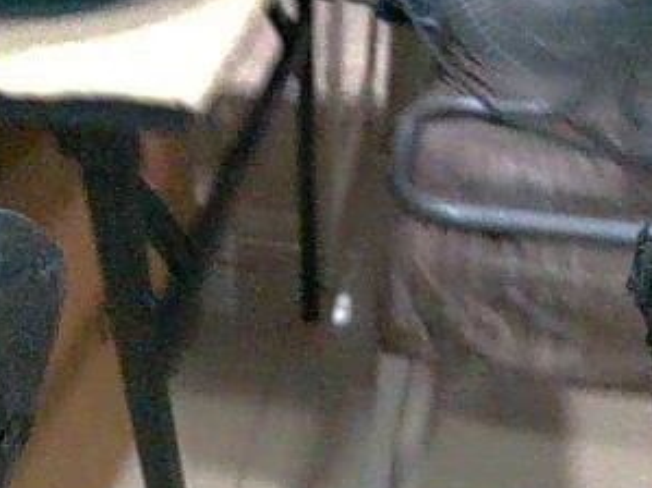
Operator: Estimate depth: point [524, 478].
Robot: About 97.5 centimetres
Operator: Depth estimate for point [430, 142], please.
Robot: About 82.2 centimetres
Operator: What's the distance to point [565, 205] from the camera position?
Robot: About 73.8 centimetres
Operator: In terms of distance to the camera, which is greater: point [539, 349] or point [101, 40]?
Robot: Point [539, 349]
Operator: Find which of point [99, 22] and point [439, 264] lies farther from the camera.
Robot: Point [439, 264]
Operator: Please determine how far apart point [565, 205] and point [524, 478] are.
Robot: About 37.0 centimetres
